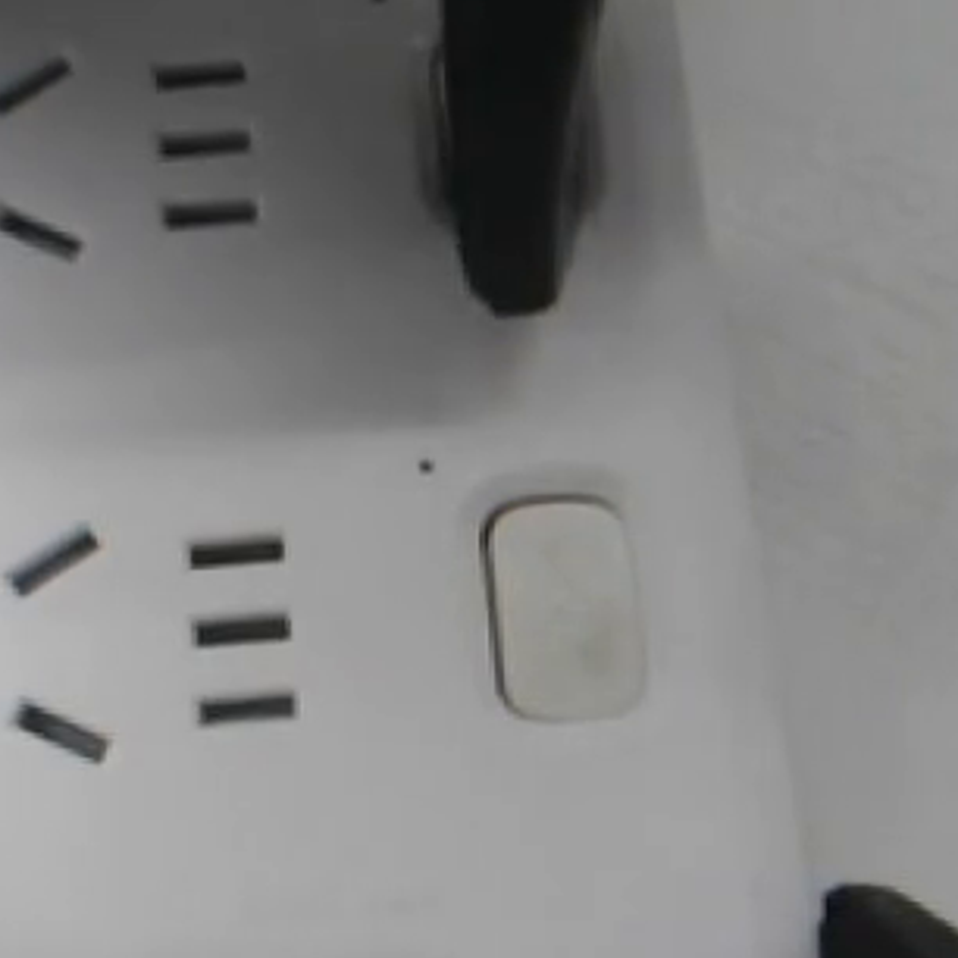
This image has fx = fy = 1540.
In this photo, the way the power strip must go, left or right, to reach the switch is right.
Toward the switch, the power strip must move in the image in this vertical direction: up.
